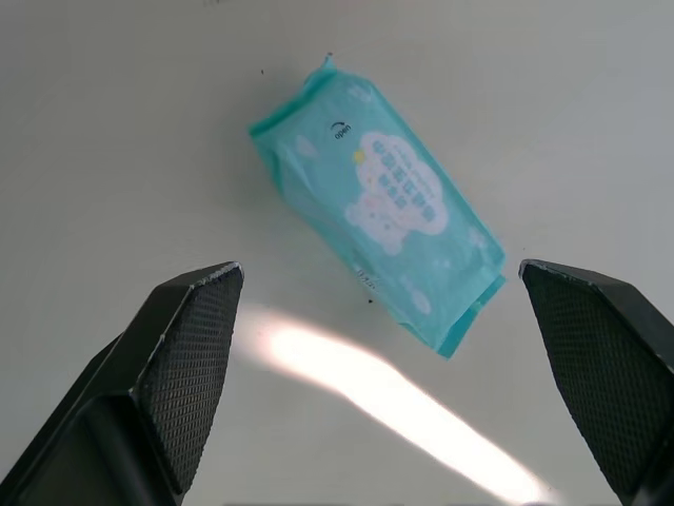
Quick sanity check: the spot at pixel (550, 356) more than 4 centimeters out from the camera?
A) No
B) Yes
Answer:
B)
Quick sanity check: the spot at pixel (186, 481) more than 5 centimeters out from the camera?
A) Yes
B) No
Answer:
A)
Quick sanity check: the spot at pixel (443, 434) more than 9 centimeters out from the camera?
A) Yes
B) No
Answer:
A)
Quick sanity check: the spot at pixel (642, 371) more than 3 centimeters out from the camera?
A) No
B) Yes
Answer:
B)
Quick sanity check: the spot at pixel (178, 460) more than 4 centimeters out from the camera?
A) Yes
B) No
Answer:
A)
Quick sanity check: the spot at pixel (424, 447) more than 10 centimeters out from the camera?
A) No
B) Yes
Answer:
B)
